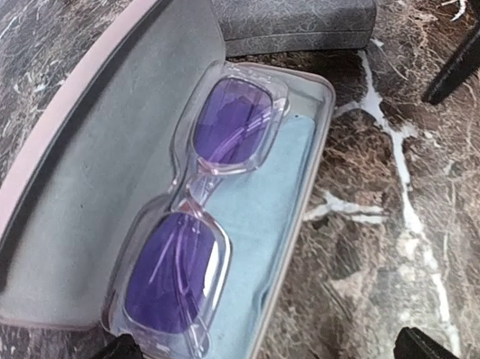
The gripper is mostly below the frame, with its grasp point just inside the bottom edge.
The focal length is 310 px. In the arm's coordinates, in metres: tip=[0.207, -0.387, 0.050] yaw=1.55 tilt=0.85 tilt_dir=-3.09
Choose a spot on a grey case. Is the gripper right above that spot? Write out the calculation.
Grey case: at (302, 10)
Spot straight below the gripper: (277, 344)
Gap right in the picture ≈ 0.022 m
Gap up in the picture ≈ 0.173 m
Picture right, in the arm's axes = (cos(yaw), sin(yaw)) = (cos(1.55), sin(1.55)) = (0.021, 1.000)
Picture up, in the arm's axes = (-sin(yaw), cos(yaw)) = (-1.000, 0.021)
Move = gap right · picture right + gap up · picture up = 0.022 · (0.021, 1.000) + 0.173 · (-1.000, 0.021) = (-0.173, 0.026) m
Goal = tip + move = (0.207, -0.387) + (-0.173, 0.026) = (0.034, -0.361) m
Distance to move = √((-0.173)² + 0.026²) = 0.175 m
Lined up (within 0.02 m)? 0.175 ≥ 0.02, so no
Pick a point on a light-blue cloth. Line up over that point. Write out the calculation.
Light-blue cloth: at (251, 204)
Spot straight below the gripper: (277, 344)
Gap right in the picture ≈ -0.010 m
Gap up in the picture ≈ 0.066 m
Picture right, in the arm's axes = (cos(yaw), sin(yaw)) = (cos(1.55), sin(1.55)) = (0.021, 1.000)
Picture up, in the arm's axes = (-sin(yaw), cos(yaw)) = (-1.000, 0.021)
Move = gap right · picture right + gap up · picture up = -0.010 · (0.021, 1.000) + 0.066 · (-1.000, 0.021) = (-0.066, -0.009) m
Goal = tip + move = (0.207, -0.387) + (-0.066, -0.009) = (0.141, -0.396) m
Distance to move = √((-0.066)² + (-0.009)²) = 0.067 m
Already lined up (within 0.02 m)? 0.067 ≥ 0.02, so no
